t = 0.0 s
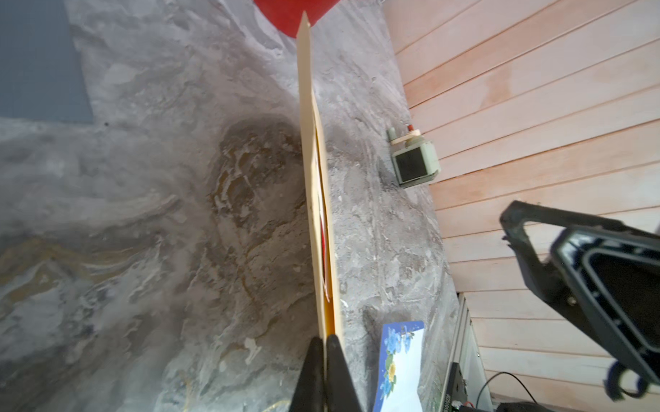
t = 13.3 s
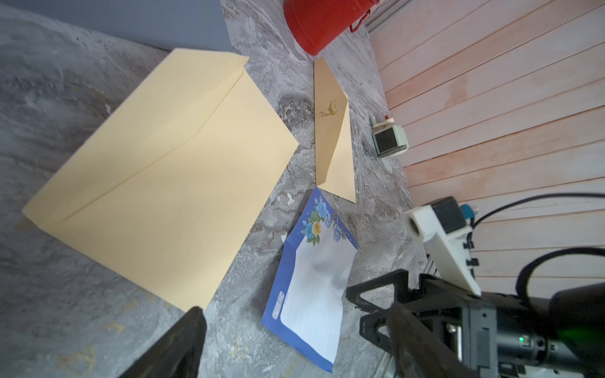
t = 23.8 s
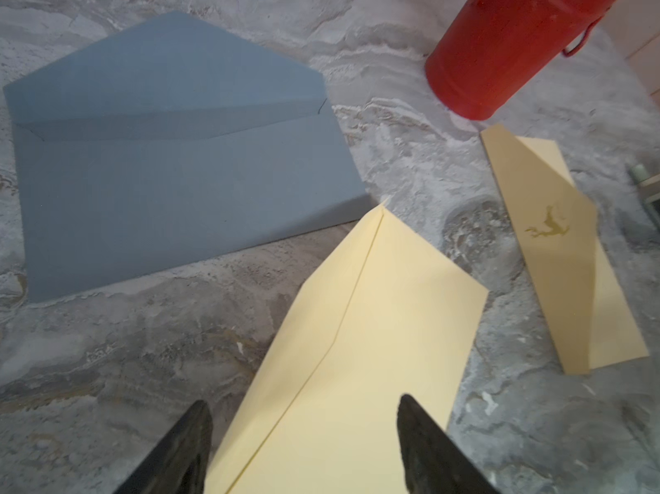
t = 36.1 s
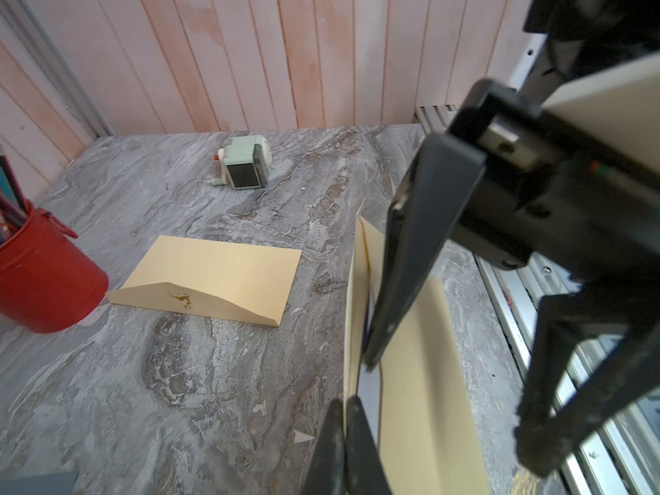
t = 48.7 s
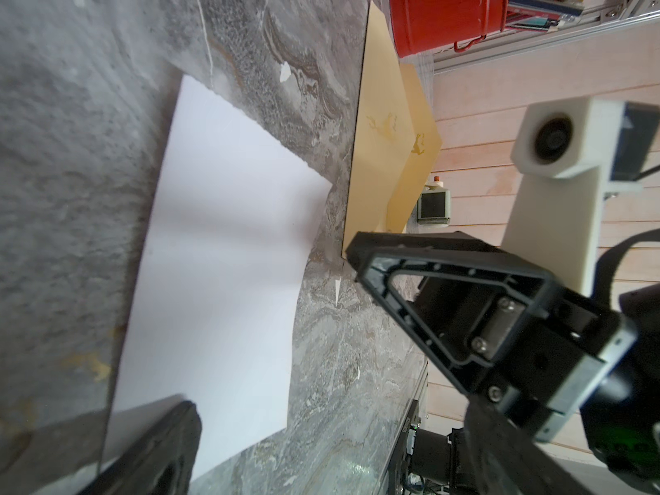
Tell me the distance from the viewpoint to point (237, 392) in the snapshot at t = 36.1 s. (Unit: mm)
Approx. 282mm.
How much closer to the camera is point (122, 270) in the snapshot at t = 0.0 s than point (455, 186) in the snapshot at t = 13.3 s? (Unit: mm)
509mm.
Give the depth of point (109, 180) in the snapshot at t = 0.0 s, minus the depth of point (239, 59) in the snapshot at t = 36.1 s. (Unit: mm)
-464mm.
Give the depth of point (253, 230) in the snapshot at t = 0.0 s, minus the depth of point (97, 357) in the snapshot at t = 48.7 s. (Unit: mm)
90mm.
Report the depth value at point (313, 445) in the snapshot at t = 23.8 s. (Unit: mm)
Approx. 155mm.
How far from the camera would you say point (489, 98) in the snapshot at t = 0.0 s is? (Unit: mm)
Approx. 514mm.
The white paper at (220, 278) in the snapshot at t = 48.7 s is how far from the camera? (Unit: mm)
Approx. 106mm.
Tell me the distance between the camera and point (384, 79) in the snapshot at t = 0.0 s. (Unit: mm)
Approx. 446mm.
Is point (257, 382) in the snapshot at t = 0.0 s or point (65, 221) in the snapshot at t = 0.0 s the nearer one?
Point (65, 221) in the snapshot at t = 0.0 s.
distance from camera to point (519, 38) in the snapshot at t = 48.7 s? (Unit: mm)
Approx. 635mm.
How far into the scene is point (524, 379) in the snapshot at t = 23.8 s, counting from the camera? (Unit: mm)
Approx. 220mm.
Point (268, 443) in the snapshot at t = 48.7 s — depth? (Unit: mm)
Approx. 133mm.
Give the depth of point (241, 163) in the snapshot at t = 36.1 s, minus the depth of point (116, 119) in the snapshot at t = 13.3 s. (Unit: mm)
299mm.
